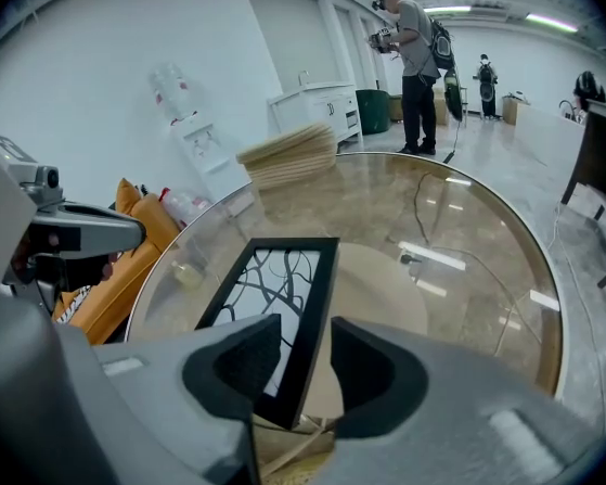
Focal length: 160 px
Straight-line distance, the point at (201, 195) to the point at (244, 107) in cm? Answer in a sentence.
Answer:
Measured in 3D, the distance from the point at (201, 195) to the point at (244, 107) is 94.1 centimeters.
How much more remote from the camera is the point at (233, 168) than the point at (196, 140) in cm? Answer in a sentence.
Answer:
The depth of the point at (233, 168) minus the depth of the point at (196, 140) comes out to 25.7 centimeters.
Give the depth of the point at (244, 107) relative to the camera. Measure in cm. Answer in a sentence.
Answer:
The camera sees the point at (244, 107) at a depth of 123.7 centimeters.
